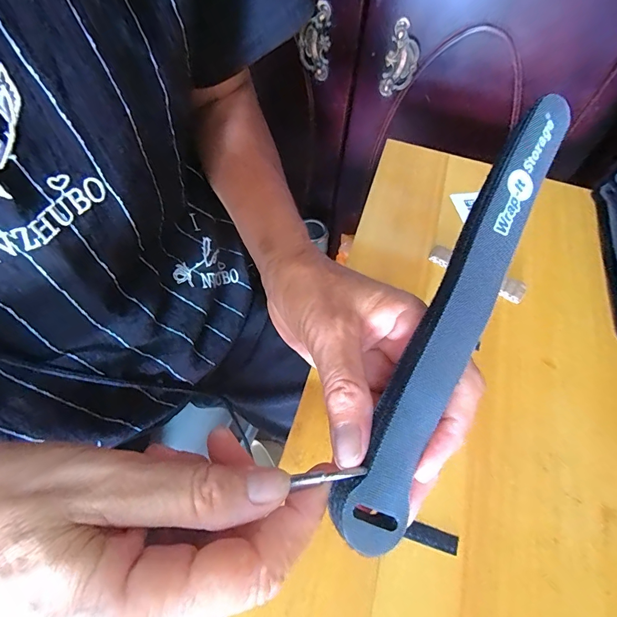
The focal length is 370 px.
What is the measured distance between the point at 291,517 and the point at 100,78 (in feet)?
0.621

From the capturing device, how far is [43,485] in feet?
0.368

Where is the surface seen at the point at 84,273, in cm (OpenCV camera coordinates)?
(-11.5, -1.8, 19.2)

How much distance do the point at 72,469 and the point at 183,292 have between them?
0.192m

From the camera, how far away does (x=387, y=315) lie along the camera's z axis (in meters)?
0.176

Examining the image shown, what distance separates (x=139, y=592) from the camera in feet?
0.340

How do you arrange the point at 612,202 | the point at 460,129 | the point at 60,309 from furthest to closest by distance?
1. the point at 460,129
2. the point at 612,202
3. the point at 60,309

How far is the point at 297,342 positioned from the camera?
21.5 cm

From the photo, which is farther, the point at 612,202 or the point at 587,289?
the point at 612,202

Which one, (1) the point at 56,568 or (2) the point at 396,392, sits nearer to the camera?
(1) the point at 56,568

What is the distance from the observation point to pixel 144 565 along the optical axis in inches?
4.29

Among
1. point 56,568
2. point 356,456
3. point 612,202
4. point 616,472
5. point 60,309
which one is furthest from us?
point 612,202

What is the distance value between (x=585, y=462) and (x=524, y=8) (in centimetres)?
47.0

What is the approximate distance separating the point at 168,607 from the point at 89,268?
6.16 inches

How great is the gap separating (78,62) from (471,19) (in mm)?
461

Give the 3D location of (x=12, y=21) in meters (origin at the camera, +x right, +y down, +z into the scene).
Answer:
(-0.101, -0.098, 0.126)

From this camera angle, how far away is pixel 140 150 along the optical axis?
0.613 feet

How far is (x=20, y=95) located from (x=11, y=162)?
25 mm

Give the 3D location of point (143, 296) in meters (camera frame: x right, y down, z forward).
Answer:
(-0.109, -0.008, 0.246)

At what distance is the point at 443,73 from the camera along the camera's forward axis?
490mm

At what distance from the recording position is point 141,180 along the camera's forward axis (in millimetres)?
196

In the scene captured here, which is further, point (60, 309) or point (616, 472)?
point (616, 472)

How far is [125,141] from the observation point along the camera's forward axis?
17.7 centimetres
